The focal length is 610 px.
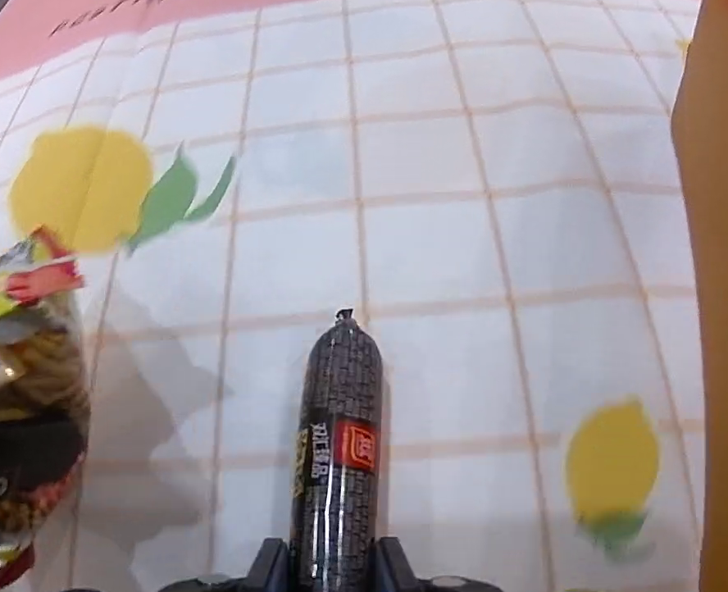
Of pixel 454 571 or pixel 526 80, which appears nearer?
pixel 454 571

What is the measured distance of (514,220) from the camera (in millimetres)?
221

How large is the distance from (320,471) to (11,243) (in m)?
0.197

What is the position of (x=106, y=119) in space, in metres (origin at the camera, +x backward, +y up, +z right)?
(-0.287, 0.095, -0.128)

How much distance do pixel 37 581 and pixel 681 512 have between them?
0.203 m

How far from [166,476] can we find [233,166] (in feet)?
0.436

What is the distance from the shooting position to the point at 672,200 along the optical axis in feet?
0.724

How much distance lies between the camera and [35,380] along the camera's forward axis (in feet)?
0.416

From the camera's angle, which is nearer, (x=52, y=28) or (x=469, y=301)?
(x=469, y=301)

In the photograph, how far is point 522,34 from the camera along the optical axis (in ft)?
0.948

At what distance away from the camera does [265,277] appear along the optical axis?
21.8cm

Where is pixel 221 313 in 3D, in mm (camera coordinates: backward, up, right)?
(-211, -5, -49)

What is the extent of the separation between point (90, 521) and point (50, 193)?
0.161 m

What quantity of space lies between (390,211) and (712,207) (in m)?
0.116

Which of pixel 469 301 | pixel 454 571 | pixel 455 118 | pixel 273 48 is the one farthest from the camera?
pixel 273 48

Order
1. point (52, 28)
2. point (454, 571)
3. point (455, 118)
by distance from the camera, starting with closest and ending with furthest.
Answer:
point (454, 571) → point (455, 118) → point (52, 28)

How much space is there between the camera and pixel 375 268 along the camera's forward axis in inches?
8.47

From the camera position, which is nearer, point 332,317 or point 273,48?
point 332,317

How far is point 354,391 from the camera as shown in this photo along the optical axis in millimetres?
151

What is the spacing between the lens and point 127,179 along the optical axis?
0.257 m

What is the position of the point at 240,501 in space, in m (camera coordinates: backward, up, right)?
(-0.174, -0.061, -0.037)

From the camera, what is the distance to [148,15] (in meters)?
0.348

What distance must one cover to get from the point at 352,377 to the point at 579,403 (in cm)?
7.5
